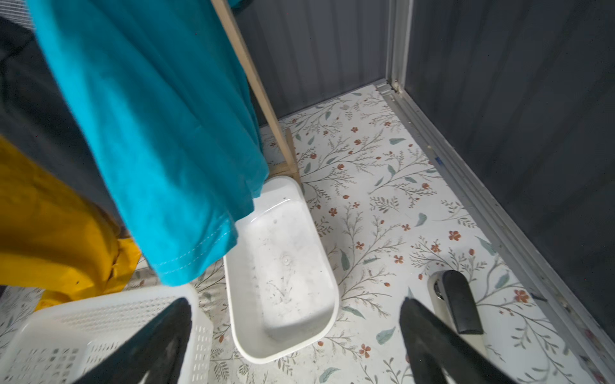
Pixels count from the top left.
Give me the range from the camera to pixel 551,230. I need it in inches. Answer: In camera coordinates, pixel 551,230 has a depth of 12 inches.
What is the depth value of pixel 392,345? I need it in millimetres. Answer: Pixel 392,345 sits 294 millimetres from the camera.
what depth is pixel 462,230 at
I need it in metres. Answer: From the lens, pixel 462,230 is about 0.35 metres away.
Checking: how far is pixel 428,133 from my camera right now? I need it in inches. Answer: From where the picture was taken, pixel 428,133 is about 20 inches away.
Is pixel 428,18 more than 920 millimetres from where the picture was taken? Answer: No
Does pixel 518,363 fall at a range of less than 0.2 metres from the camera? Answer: No
